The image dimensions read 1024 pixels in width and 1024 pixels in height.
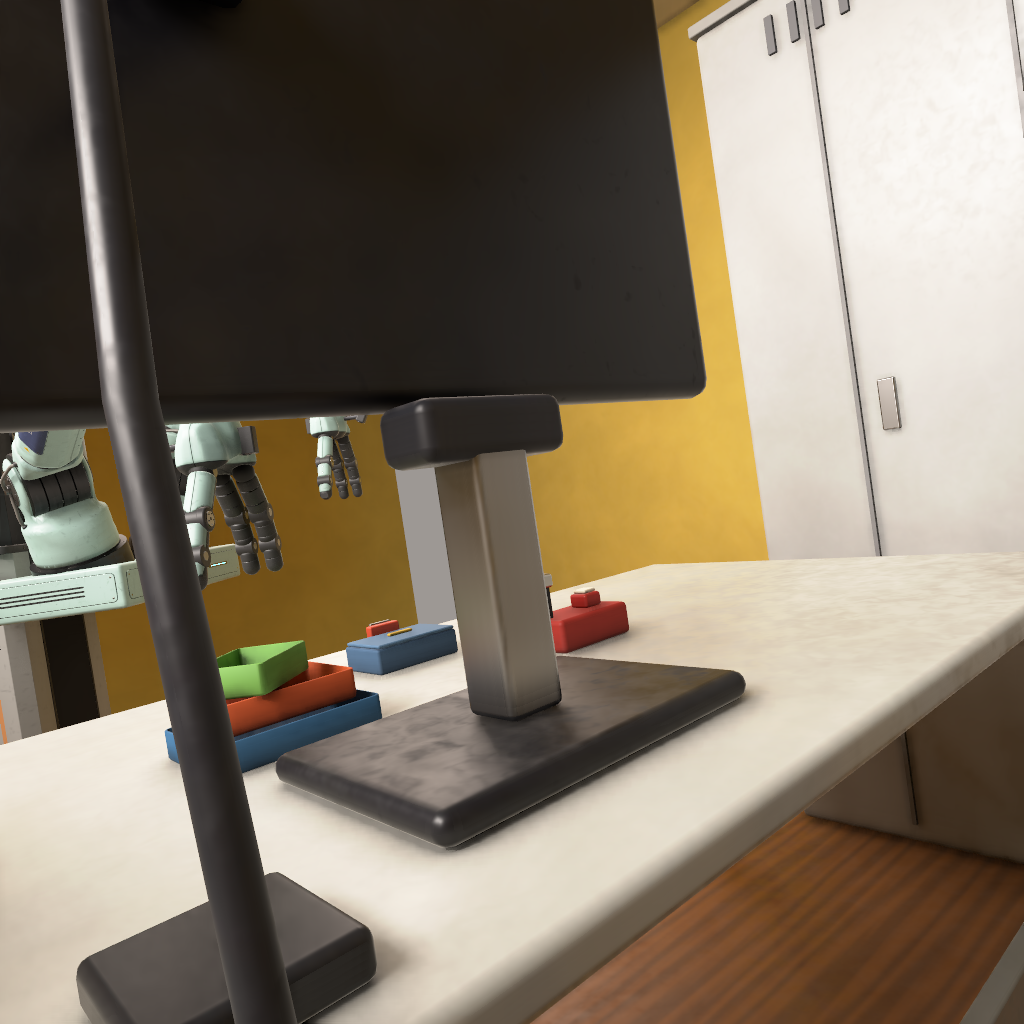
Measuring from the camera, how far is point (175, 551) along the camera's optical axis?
33.5cm

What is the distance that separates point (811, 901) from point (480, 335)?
1.53 m

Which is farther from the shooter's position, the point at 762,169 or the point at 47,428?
the point at 762,169

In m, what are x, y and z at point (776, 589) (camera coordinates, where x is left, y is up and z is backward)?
(-0.480, -0.141, -1.410)

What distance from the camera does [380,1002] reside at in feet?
1.28

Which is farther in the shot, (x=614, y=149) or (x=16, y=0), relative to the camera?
(x=614, y=149)

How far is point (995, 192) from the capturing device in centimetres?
159.4

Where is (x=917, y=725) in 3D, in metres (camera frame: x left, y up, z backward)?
(-0.964, -0.508, -1.846)

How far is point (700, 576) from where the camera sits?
171.6 centimetres

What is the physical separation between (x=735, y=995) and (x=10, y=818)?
1281 millimetres

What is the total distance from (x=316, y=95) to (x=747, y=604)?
0.99 meters

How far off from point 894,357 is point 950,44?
64.2 centimetres

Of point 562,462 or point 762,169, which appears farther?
point 562,462

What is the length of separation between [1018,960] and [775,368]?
4.527 ft

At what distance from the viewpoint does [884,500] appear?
72.32 inches

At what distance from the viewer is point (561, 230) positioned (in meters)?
0.92

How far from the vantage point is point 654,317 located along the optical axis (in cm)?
102.8

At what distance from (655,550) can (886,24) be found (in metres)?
2.51

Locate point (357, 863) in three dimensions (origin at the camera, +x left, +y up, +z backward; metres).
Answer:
(0.110, -0.250, -0.552)

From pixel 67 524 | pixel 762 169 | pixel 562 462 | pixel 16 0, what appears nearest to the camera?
pixel 16 0

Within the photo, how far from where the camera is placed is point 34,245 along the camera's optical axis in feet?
1.82

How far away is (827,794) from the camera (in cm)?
204.1

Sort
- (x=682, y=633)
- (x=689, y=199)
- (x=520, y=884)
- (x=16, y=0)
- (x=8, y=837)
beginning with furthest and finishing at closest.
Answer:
(x=689, y=199) > (x=682, y=633) > (x=8, y=837) > (x=16, y=0) > (x=520, y=884)
